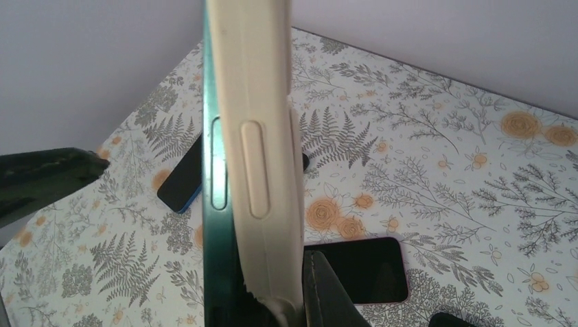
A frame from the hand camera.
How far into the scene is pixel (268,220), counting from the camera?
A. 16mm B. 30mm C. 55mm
C.
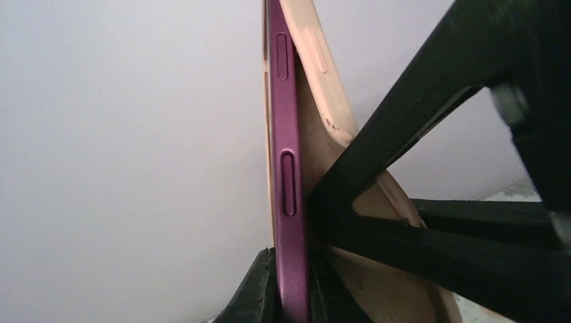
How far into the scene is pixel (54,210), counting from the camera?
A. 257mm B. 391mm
B.
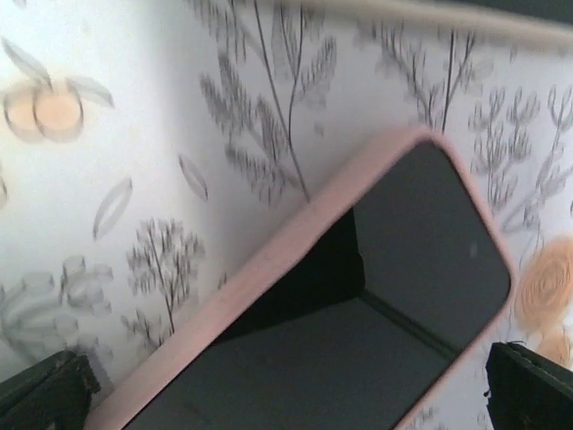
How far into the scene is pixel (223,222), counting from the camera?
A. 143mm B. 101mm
B.
